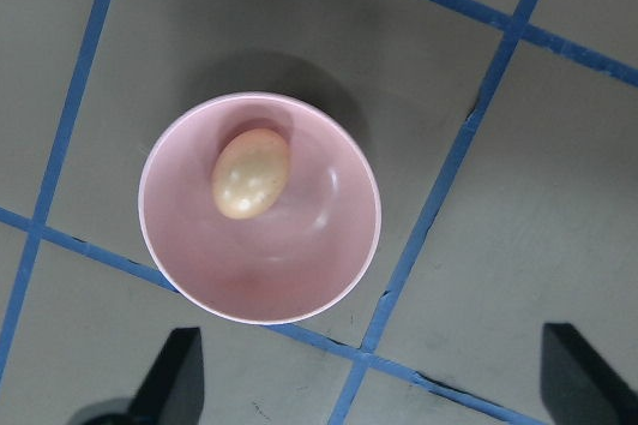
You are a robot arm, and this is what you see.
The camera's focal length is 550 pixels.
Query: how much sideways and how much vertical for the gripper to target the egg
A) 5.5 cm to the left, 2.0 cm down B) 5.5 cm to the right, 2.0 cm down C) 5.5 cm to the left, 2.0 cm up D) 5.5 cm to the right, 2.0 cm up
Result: C
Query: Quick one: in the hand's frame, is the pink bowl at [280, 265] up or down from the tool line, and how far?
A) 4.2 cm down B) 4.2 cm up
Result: A
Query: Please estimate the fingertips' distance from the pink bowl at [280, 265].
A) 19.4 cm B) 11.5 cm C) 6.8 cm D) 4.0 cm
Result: A
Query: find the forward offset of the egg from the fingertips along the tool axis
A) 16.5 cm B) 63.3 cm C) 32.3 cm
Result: A
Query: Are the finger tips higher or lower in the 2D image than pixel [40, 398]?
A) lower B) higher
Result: B
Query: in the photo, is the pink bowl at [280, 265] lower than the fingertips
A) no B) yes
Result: A
